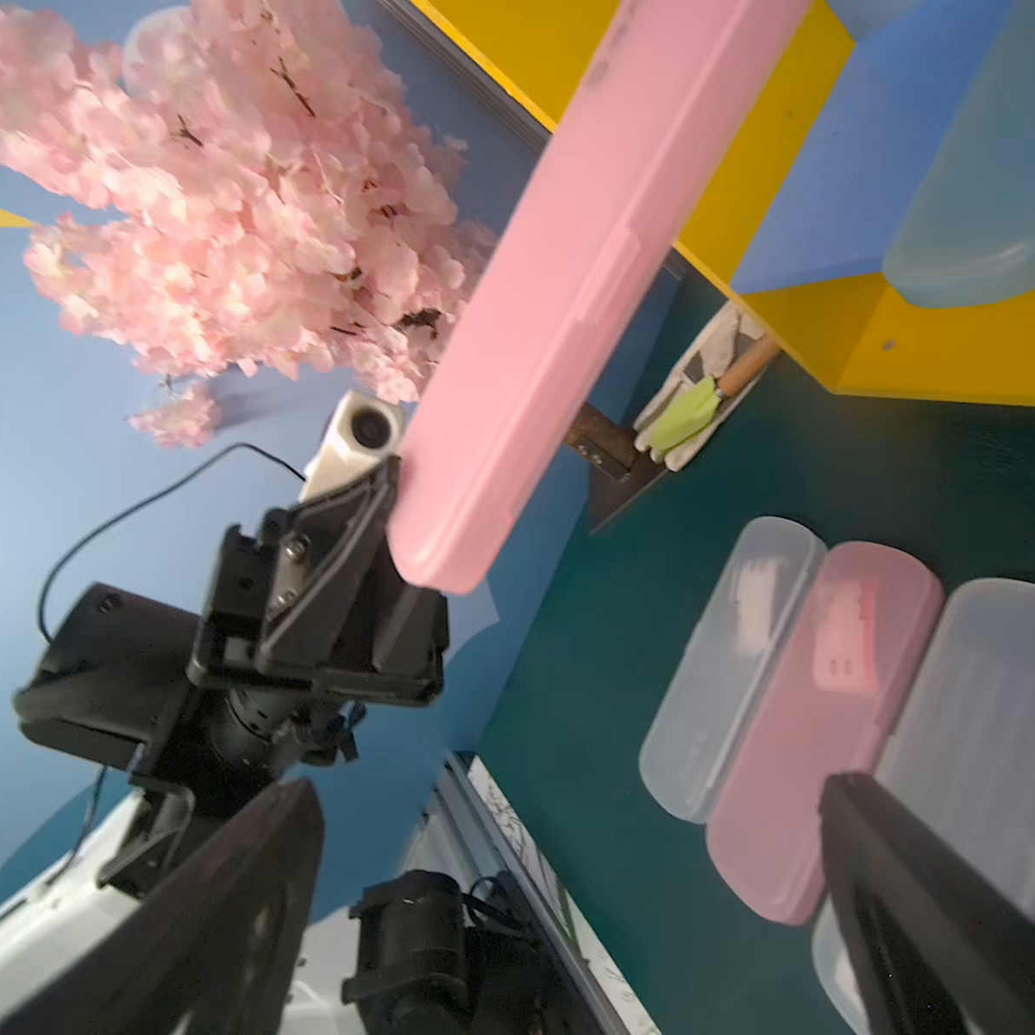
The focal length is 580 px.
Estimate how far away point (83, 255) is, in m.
0.49
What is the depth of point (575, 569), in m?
0.70
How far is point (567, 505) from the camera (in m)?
0.77
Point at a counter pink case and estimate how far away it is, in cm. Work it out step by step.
Pixel: (850, 655)
Endpoints: (759, 703), (879, 754)
Apparent span = sqrt((879 - 759)^2 + (754 - 703)^2) = 130 px
Real span: about 7.6 cm
Distance from the camera = focal length * real span / apparent span = 580 * 7.6 / 130 = 33.9 cm
